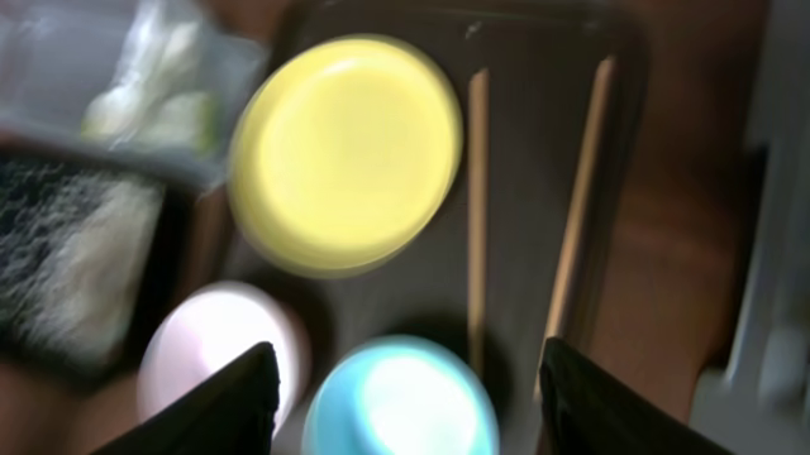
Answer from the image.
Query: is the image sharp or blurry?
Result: blurry, out of focus
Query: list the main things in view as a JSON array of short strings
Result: ["yellow plate", "light blue bowl", "pale pink bowl", "two thin wooden sticks", "dark tray or mat", "black container with whitish contents", "clear plastic with pale contents", "gripper fingers"]
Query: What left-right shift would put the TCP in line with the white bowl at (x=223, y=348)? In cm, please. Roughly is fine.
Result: 14 cm to the left.
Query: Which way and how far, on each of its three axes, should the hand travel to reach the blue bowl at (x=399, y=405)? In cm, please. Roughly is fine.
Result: 0 cm to the left / 17 cm down / 14 cm forward.
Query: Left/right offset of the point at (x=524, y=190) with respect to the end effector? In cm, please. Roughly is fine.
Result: 9 cm to the right.
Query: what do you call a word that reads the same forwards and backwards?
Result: a palindrome
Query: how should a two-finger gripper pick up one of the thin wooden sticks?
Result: Close the fingers across its narrow width near the middle, then lift straight up.
